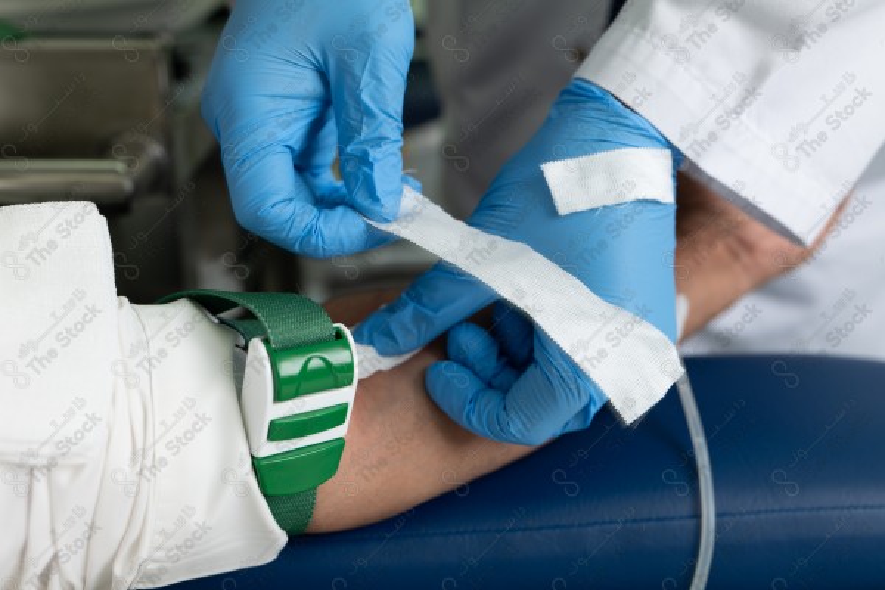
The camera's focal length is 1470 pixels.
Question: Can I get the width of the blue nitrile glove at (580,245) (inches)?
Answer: 3 in.

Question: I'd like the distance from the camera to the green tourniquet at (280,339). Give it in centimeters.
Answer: 47 cm.

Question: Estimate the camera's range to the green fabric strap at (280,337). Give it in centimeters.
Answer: 47 cm.

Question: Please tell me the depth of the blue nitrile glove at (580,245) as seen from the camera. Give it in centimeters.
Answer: 53 cm.

